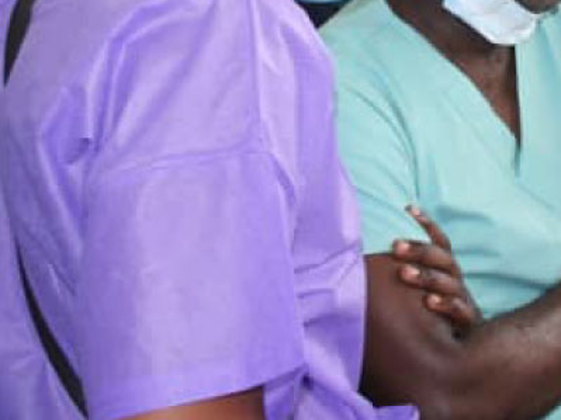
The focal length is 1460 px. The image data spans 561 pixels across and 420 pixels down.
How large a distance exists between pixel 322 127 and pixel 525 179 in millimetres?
646

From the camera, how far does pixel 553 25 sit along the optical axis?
199cm

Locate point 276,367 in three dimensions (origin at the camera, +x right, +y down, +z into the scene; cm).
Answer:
(0, 12, 110)

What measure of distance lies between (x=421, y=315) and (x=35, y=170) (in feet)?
2.13

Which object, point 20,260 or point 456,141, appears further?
point 456,141

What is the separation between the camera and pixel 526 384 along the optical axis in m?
1.69

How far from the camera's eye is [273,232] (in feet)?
3.61

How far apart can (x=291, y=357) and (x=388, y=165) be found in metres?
0.63

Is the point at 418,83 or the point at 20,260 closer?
the point at 20,260

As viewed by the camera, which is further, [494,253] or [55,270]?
[494,253]

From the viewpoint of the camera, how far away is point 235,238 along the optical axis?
107cm

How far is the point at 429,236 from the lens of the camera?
170 centimetres

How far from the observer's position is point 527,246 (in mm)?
1768

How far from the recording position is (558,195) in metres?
1.82

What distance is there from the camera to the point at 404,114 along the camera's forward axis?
1775 mm

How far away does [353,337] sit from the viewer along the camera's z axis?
132 cm

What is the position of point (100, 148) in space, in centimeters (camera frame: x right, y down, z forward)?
(-13, -5, 109)

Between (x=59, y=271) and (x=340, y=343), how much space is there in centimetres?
27

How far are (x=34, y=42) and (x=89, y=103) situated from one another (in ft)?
0.32

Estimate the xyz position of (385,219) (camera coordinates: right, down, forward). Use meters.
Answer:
(0.12, 0.01, 1.68)

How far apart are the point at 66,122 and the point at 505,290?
0.82m
